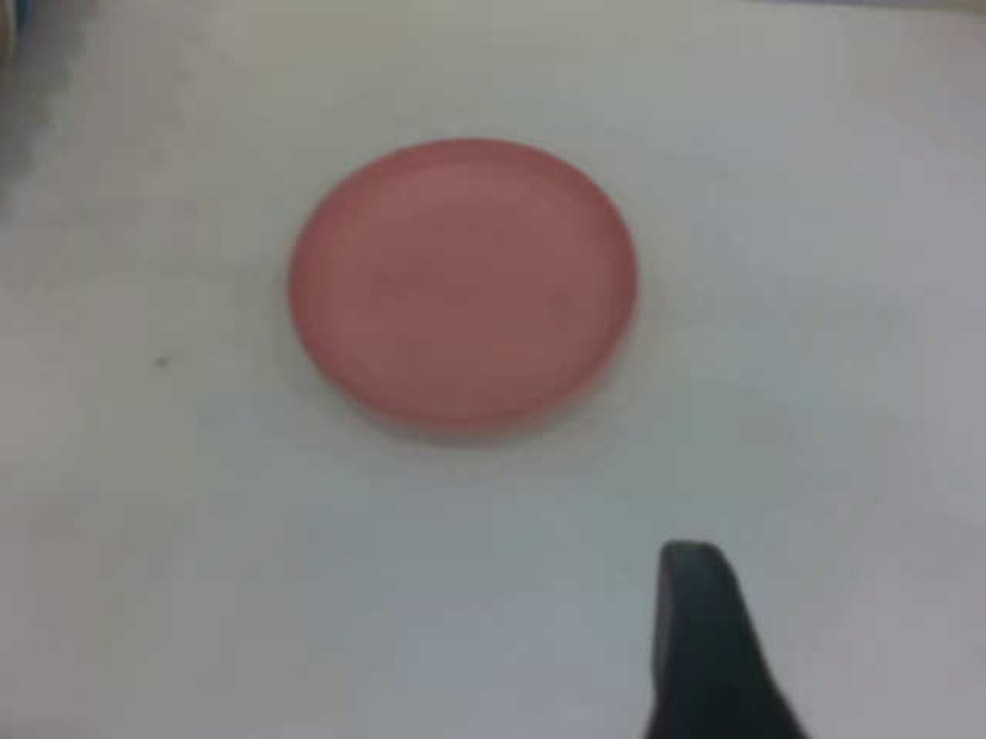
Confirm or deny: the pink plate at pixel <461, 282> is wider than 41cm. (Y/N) N
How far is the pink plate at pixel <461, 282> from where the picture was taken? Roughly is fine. 0.56m
